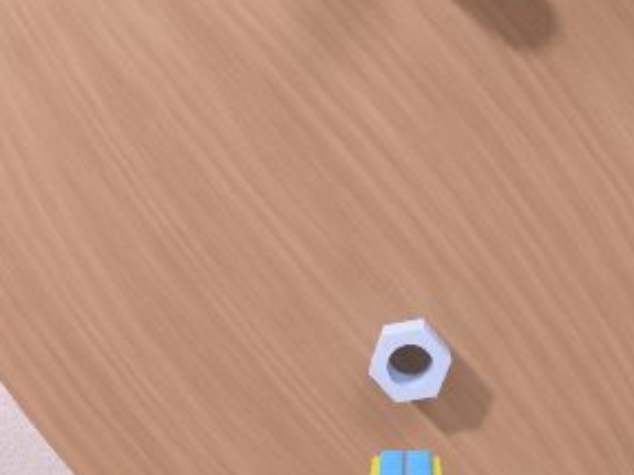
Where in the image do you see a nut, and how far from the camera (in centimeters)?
(416, 381), 21.3 centimeters

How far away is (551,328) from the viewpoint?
0.209m

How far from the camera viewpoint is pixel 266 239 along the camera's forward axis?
0.752 ft

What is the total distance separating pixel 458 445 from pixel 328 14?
0.217m

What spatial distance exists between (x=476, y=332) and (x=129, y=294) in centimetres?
17.5

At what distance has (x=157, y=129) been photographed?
234 mm

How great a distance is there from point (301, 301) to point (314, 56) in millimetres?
114

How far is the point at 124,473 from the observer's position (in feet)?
0.849

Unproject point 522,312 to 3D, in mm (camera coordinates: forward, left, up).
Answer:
(211, -94, -33)

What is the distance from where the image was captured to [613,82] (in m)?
0.194

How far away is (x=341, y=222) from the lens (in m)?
0.223

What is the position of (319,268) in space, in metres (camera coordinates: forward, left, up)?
(0.226, -0.001, -0.014)

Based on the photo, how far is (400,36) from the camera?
0.691ft

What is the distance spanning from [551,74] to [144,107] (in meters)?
0.193

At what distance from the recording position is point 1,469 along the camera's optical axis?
1.476 meters
